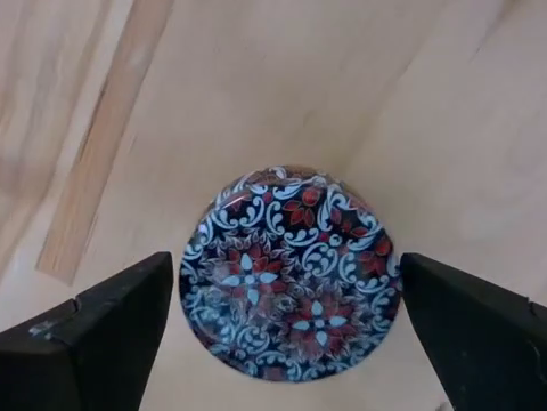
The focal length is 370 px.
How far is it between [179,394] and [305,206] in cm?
12.3

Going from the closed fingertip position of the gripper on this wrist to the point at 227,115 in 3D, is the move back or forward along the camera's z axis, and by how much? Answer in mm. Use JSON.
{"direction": "forward", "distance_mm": 23}

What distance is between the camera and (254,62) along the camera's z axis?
128 mm

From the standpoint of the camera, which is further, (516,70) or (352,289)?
(516,70)

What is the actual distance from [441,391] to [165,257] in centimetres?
15.3

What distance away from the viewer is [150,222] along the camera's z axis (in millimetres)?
141

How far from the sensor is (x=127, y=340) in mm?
75

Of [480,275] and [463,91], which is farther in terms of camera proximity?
[480,275]

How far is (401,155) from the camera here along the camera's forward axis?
0.467 feet

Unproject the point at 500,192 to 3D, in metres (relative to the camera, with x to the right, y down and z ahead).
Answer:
(0.090, -0.005, 0.151)

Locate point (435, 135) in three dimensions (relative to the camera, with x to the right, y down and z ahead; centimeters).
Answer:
(6.0, -2.6, 14.1)

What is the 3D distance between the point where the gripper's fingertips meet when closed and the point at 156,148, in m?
0.07

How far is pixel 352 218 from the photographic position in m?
0.10

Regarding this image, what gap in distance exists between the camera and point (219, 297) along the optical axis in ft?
0.33

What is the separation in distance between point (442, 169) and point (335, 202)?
7.2 cm

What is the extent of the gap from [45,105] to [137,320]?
91 mm

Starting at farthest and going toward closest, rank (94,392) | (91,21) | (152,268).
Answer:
(91,21), (152,268), (94,392)

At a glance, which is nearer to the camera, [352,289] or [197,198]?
[352,289]

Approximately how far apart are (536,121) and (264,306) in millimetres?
124

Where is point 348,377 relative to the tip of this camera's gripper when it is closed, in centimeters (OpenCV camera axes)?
(3.1, 5.9, 6.0)

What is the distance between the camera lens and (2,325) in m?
0.15

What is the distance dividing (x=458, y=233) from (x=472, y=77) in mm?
60

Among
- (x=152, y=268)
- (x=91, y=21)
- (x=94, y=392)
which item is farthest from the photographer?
(x=91, y=21)

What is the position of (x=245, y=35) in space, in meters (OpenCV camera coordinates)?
(-0.010, -0.057, 0.125)

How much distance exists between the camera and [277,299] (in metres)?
0.10

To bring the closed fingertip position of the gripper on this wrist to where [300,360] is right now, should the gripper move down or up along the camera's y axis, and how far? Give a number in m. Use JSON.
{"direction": "down", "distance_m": 0.023}

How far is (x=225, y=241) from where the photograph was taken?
9.6cm
